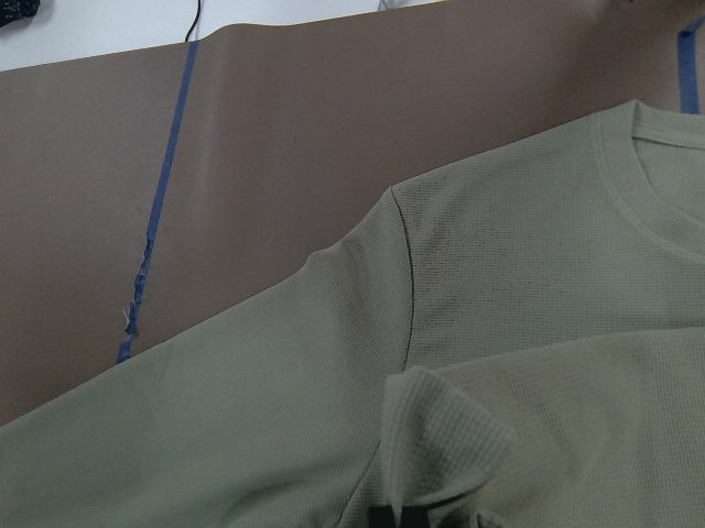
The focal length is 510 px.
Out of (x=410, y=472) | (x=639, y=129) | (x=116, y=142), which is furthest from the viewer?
(x=116, y=142)

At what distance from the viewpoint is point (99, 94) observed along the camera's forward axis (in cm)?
50.2

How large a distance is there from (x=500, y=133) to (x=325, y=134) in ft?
0.441

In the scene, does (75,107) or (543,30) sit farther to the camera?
(75,107)

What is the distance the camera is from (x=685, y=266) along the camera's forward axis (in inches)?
11.66

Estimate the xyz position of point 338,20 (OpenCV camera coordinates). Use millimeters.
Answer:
(-13, -208, 437)

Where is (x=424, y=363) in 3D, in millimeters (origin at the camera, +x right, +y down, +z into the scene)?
(45, 65, 325)

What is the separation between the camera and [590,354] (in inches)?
11.24

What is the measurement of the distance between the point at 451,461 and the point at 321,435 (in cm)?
17.1

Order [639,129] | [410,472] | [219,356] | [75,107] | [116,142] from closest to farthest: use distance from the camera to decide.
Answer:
[410,472]
[639,129]
[219,356]
[116,142]
[75,107]

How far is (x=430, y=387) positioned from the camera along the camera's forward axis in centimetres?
17.9

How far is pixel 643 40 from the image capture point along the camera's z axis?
1.144 feet

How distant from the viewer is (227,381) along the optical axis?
0.365m

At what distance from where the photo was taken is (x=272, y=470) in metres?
0.335

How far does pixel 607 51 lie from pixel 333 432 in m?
0.322

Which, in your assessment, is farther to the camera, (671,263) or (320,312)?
(320,312)

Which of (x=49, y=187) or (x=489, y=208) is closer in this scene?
(x=489, y=208)

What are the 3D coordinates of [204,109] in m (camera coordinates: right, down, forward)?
(-0.133, -0.136, 0.453)

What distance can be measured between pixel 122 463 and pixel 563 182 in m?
0.367

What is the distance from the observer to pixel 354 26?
42.9 cm

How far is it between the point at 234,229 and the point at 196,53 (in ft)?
0.631

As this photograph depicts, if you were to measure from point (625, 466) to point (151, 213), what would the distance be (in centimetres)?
38.8

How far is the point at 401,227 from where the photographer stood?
360 mm
